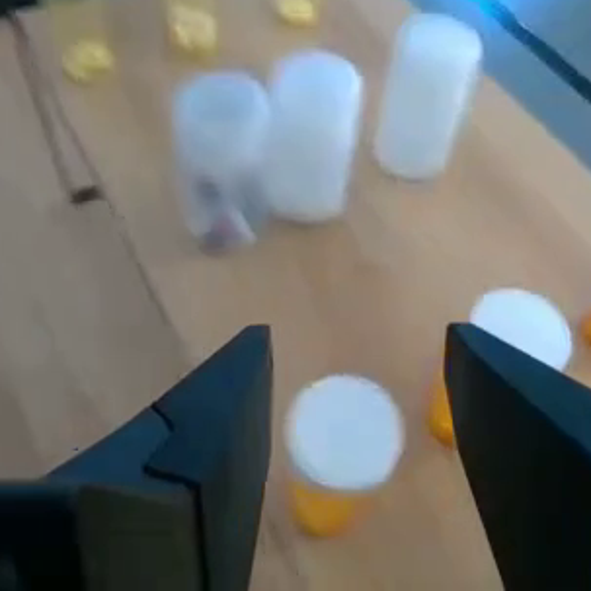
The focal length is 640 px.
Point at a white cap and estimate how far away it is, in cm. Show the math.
Position in the image: (515, 315)
Edge pixels: (480, 296), (573, 346)
Size in the image = sqrt((573 - 480)^2 + (346 - 296)^2) = 106 px
True size ≈ 2.6 cm
Distance = focal length * true size / size in the image = 640 * 2.6 / 106 = 15.7 cm
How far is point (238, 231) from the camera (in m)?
0.232
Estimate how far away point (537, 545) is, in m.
0.074
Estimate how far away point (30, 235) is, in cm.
41.6
